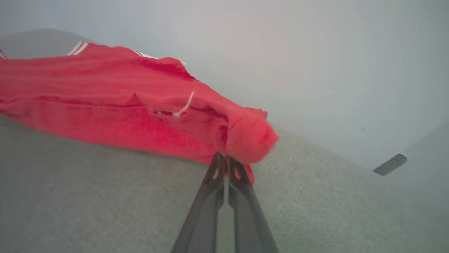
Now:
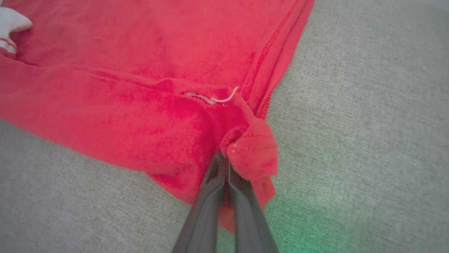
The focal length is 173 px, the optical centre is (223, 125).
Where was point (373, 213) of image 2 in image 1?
out of view
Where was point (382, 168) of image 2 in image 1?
out of view
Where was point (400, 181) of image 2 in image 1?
out of view
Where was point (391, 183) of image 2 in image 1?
out of view
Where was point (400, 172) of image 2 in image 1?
out of view
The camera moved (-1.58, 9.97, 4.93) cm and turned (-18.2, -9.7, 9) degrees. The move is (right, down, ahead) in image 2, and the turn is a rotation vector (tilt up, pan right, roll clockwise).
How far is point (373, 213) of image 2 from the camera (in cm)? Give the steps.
Same point in image 1: out of view, so can't triangulate
Depth by eye ≈ 9.6 cm
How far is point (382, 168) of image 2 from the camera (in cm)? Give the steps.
Same point in image 1: out of view, so can't triangulate
Depth by eye ≈ 10.4 cm
